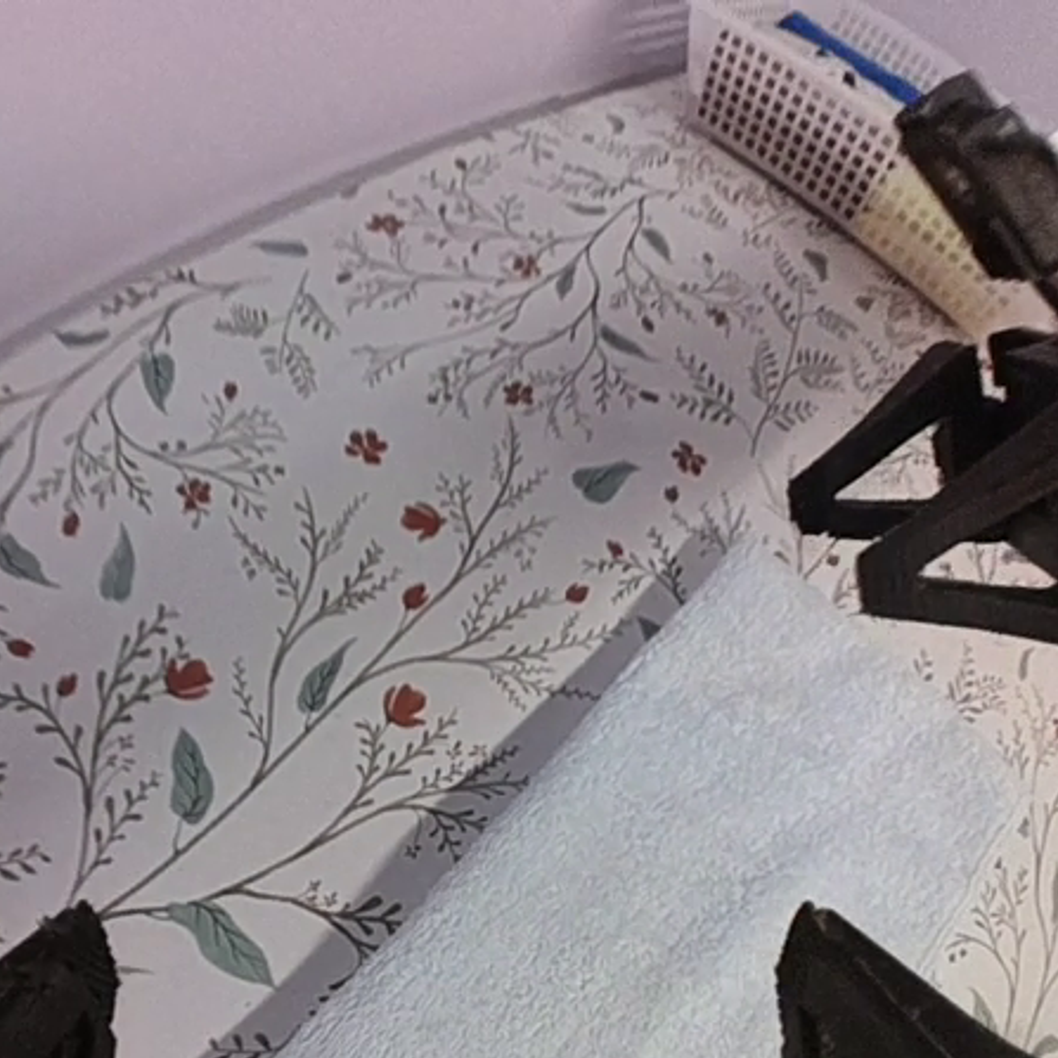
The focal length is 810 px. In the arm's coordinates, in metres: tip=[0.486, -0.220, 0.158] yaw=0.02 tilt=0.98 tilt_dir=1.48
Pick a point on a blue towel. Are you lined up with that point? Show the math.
Blue towel: pixel (576, 988)
Where the gripper would land if lowered straight down: (368, 975)
Offset right in the image ≈ 0.066 m
Offset up in the image ≈ -0.005 m
Image right, in the arm's axes = (cos(yaw), sin(yaw)) = (cos(0.02), sin(0.02)) = (1.000, 0.020)
Image up, in the arm's axes = (-sin(yaw), cos(yaw)) = (-0.020, 1.000)
Move = offset right · image right + offset up · image up = 0.066 · (1.000, 0.020) + (-0.005) · (-0.020, 1.000) = (0.066, -0.004) m
Target = tip + move = (0.486, -0.220) + (0.066, -0.004) = (0.552, -0.224) m
Length of the move = √(0.066² + (-0.004)²) = 0.066 m
Lined up (within 0.02 m)? 0.066 ≥ 0.02, so no
